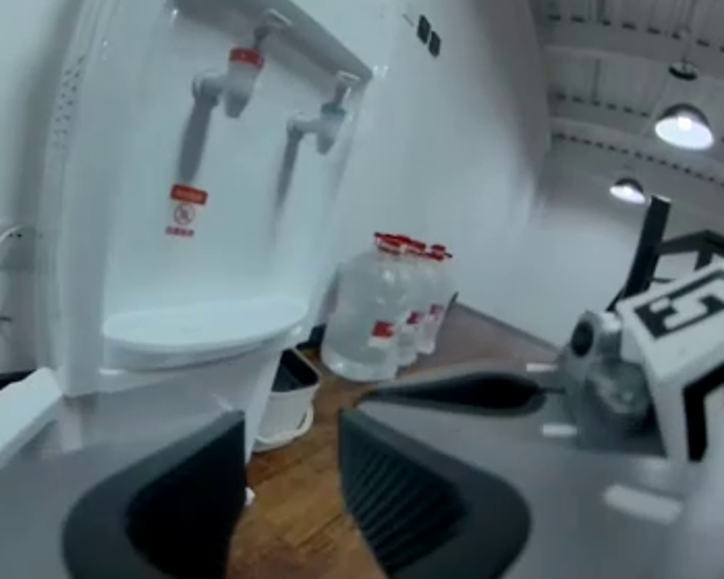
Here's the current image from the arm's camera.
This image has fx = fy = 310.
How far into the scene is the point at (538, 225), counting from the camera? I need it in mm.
3884 millimetres
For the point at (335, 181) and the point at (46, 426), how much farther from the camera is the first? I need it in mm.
193 millimetres
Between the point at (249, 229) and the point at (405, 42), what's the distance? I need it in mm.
1105 millimetres
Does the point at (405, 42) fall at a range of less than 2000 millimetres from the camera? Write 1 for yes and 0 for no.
1
